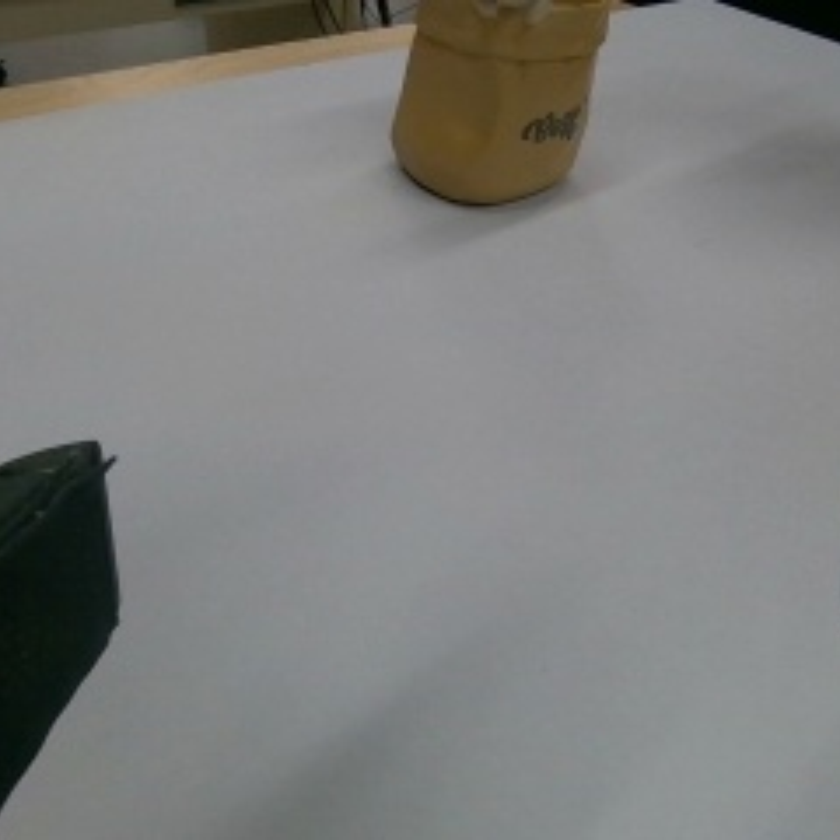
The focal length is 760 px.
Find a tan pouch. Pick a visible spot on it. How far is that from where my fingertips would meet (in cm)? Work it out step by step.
Where the fingertips would meet: pixel (464, 470), depth ≈ 11.4 cm
Tan pouch: pixel (495, 99), depth ≈ 29.2 cm
Forward = object depth − fingertip depth = 29.2 − 11.4 = 17.8 cm
Right of the fingertips ≈ 2.7 cm
Down from the fingertips ≈ -13.1 cm
Straight-line distance = √(forward² + right² + down²) = √(17.8² + 2.7² + (-13.1)²) = 22.3 cm
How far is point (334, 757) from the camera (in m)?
0.149
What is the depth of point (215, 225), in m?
0.296
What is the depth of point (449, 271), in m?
0.286
